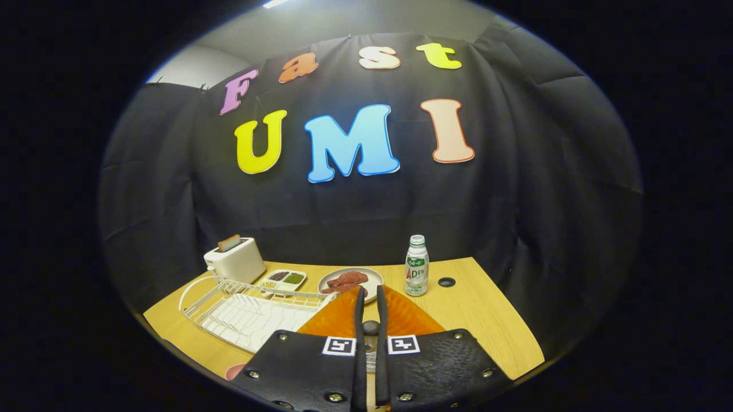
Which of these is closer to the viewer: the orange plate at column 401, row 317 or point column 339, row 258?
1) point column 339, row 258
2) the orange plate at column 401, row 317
2
